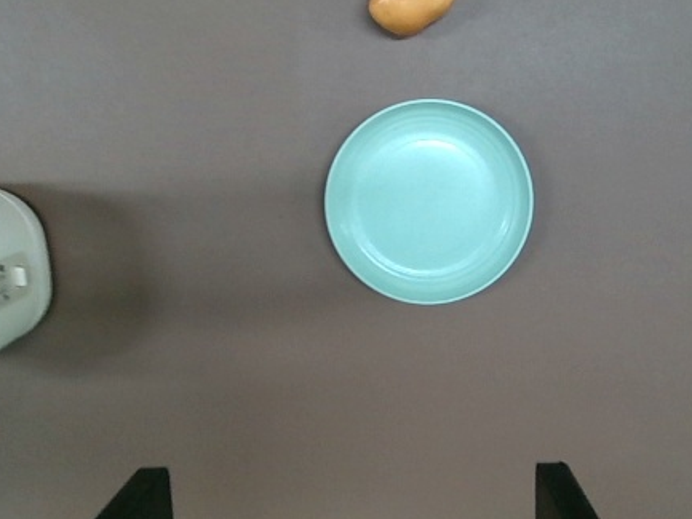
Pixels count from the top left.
**What's the z-distance of the spot at column 178, row 408 from the camera, in cm?**
roughly 68.9 cm

**Let me check the distance from the spot at column 317, row 168 to the spot at column 336, row 126. (in cm)**
roughly 4.5 cm

**Guess how far the spot at column 502, row 355 is from the lens. (in cm)**
roughly 64.0 cm

**I'd like the distance from the camera to the spot at column 317, row 168. (in cm)**
roughly 61.2 cm

